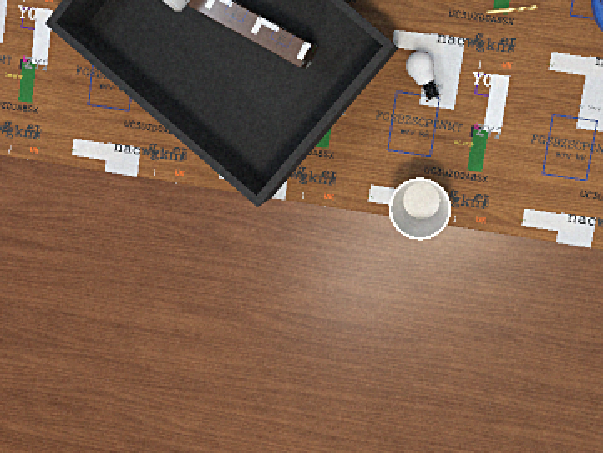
The bulb at (423, 72) — depth? [cm]
about 142 centimeters

Measure the straight-line distance from the surface at (436, 208) to the bulb at (423, 72). [cm]
about 21 centimeters

From where this photo was taken, how far away is the cup at (420, 208)? [cm]
about 148 centimeters

Which sits further from the lens, the surface at (86, 445) or the surface at (361, 45)?
the surface at (86, 445)

Quick one: depth of the surface at (593, 418)? [cm]
about 229 centimeters

How far does the surface at (328, 219) lie from the point of view of this shot? [cm]
about 231 centimeters

Any idea how far the cup at (420, 208) is from the surface at (276, 164)? [cm]
about 23 centimeters

Is the surface at (436, 208) less than 80 centimeters out from the lens? (yes/no)
no

